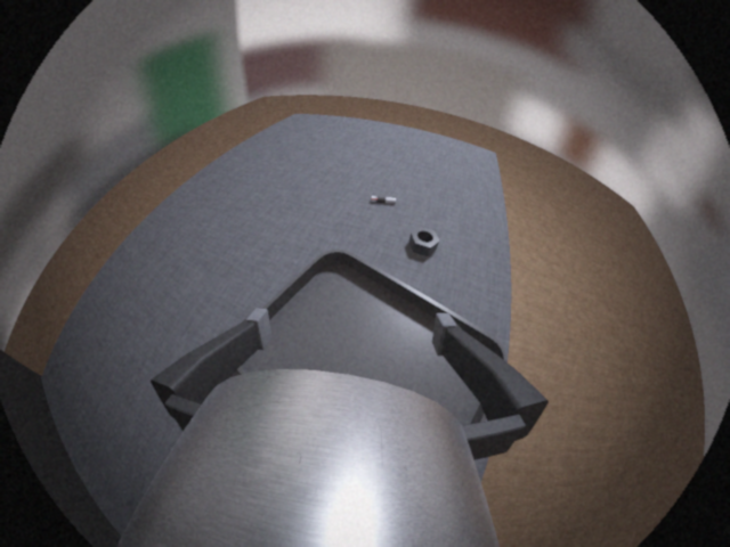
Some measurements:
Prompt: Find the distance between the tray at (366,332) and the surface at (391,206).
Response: The distance separating the tray at (366,332) and the surface at (391,206) is roughly 0.240m.

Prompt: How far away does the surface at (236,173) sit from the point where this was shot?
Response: The surface at (236,173) is at a depth of 0.486m.

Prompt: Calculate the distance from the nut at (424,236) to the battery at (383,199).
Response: Going straight from the nut at (424,236) to the battery at (383,199) covers 0.108m.

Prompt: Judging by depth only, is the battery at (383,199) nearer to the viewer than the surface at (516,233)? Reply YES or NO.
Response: YES

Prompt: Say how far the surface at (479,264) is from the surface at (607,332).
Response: The surface at (607,332) lies at a distance from the surface at (479,264) of about 1.767m.

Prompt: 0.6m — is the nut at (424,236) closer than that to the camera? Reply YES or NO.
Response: YES

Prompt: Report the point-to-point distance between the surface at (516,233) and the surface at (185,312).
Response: The surface at (516,233) and the surface at (185,312) sit about 1.948m from each other.

